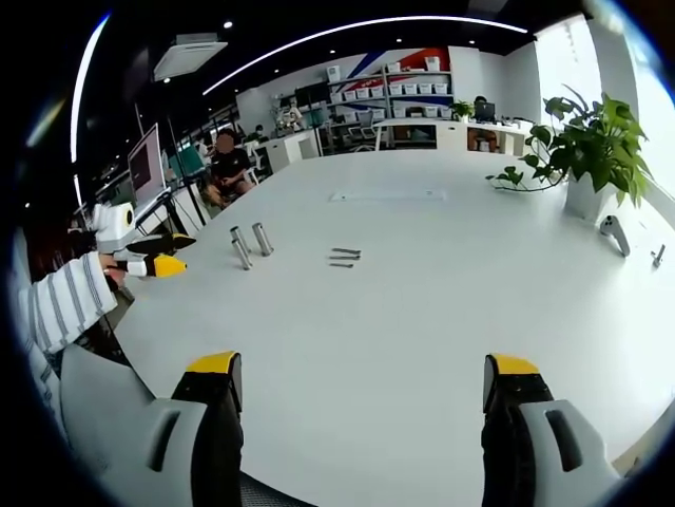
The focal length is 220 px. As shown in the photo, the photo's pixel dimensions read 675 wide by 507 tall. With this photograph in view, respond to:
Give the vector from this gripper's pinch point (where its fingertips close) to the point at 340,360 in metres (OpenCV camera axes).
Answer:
(-0.017, 0.049, 0.098)

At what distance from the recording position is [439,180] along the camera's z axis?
591 mm

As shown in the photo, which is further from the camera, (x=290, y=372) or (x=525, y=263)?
(x=525, y=263)

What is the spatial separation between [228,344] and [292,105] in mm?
5290

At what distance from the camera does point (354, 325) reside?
0.847 feet

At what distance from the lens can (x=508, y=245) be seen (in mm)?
319

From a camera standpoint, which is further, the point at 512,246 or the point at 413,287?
the point at 512,246

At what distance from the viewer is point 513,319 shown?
0.214 metres

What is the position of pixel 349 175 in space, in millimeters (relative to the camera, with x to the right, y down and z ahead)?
(-9, -281, 729)

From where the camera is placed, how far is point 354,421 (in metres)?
0.166

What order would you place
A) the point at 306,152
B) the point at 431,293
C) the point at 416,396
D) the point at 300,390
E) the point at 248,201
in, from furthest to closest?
the point at 306,152
the point at 248,201
the point at 431,293
the point at 300,390
the point at 416,396

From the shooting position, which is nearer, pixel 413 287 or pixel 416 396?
pixel 416 396

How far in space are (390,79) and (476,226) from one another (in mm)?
5322

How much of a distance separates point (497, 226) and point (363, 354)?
0.350 meters

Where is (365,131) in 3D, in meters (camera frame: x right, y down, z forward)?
(0.289, -2.805, 4.392)

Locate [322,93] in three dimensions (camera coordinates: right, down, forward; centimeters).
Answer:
(-53.4, -289.9, 313.6)

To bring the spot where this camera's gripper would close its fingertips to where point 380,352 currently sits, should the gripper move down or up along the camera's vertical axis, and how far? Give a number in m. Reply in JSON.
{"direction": "down", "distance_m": 0.040}

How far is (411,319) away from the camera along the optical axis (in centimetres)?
25.0

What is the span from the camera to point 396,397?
180 mm

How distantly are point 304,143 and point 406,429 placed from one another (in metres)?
4.223

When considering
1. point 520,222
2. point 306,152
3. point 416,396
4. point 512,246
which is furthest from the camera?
point 306,152

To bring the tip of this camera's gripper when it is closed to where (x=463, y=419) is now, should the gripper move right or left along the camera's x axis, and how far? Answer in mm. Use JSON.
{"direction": "right", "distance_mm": 97}

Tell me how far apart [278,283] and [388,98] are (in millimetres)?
5382

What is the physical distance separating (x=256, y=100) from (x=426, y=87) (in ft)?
14.157

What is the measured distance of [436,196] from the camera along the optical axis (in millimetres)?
501

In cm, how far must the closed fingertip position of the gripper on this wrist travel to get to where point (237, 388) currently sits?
8.1

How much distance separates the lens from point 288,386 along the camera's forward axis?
0.204m
